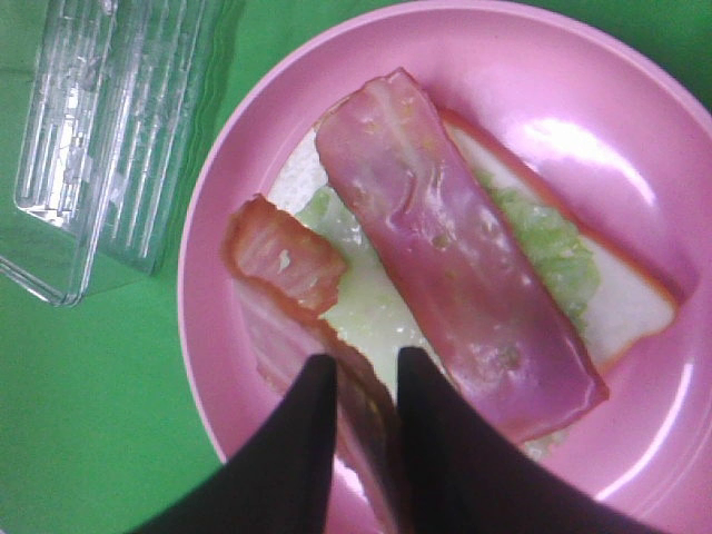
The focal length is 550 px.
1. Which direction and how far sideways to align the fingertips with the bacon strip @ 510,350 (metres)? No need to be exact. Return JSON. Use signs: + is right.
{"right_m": 0.05}
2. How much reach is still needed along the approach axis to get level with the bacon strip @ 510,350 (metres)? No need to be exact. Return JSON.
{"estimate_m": 0.05}
